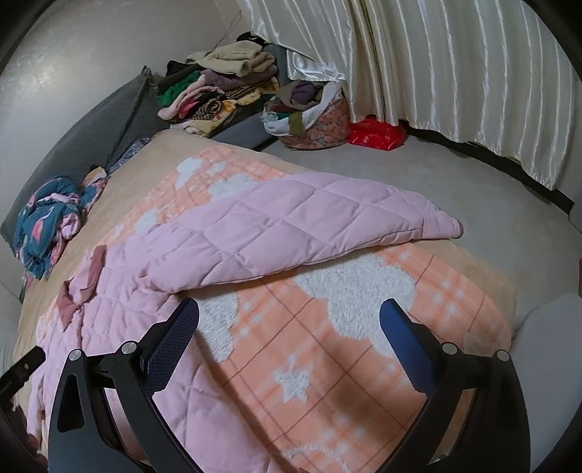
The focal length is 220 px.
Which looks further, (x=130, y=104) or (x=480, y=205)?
(x=130, y=104)

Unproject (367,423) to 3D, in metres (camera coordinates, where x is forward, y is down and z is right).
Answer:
(0.128, 0.151, 0.064)

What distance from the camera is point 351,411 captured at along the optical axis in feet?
0.46

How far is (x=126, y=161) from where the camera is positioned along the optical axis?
1295 millimetres

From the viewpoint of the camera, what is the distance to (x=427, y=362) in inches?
2.38

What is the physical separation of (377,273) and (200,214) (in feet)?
0.83

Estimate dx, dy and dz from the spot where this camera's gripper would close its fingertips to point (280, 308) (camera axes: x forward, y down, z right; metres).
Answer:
(0.090, 0.034, -0.010)

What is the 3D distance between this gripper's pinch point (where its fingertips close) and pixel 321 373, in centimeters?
9.4

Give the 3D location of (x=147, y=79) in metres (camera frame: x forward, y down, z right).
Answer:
(1.249, -1.366, -1.220)

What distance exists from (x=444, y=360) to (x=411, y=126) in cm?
143.5

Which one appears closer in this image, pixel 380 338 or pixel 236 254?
pixel 380 338

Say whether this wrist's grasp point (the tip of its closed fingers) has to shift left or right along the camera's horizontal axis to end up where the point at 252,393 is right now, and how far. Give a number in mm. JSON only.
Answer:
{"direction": "left", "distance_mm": 36}

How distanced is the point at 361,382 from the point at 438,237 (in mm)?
180

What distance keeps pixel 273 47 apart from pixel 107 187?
1.51 meters

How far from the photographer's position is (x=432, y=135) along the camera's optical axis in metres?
1.08

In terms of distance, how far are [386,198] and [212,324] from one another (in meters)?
0.25

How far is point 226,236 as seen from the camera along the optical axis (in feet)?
0.85

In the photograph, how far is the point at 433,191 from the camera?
901 millimetres

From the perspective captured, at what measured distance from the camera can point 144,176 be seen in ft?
2.49

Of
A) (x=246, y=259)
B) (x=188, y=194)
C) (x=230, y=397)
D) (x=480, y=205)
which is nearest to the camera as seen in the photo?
(x=230, y=397)

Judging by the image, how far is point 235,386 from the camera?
0.583 feet

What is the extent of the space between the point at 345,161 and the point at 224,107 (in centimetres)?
88.5

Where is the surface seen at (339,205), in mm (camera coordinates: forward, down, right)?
(255, -40, 59)

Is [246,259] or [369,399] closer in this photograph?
[369,399]

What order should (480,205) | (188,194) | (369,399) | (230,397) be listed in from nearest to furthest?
(369,399) → (230,397) → (188,194) → (480,205)

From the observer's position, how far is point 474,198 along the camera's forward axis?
795 mm

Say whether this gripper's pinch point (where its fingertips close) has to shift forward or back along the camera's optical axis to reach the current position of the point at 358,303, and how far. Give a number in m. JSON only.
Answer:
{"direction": "forward", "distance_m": 0.072}
